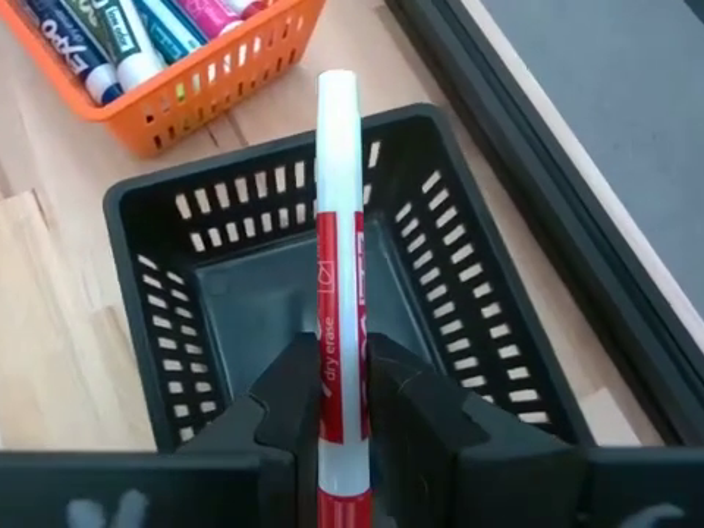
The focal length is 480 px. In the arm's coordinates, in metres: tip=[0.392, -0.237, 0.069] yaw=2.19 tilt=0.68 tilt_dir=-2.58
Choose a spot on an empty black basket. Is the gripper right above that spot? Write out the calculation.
Empty black basket: pixel (263, 294)
Where the gripper would land: (341, 346)
Error right in the image ≈ -0.020 m
Error up in the image ≈ 0.031 m
Image right, in the arm's axes = (cos(yaw), sin(yaw)) = (cos(2.19), sin(2.19)) = (-0.580, 0.814)
Image up, in the arm's axes = (-sin(yaw), cos(yaw)) = (-0.814, -0.580)
Move = error right × image right + error up × image up = -0.020 × (-0.580, 0.814) + 0.031 × (-0.814, -0.580) = (-0.014, -0.034) m
Goal = tip + move = (0.392, -0.237) + (-0.014, -0.034) = (0.378, -0.271) m
Distance to move = √((-0.014)² + (-0.034)²) = 0.037 m
Lined up (within 0.02 m)? 0.037 ≥ 0.02, so no
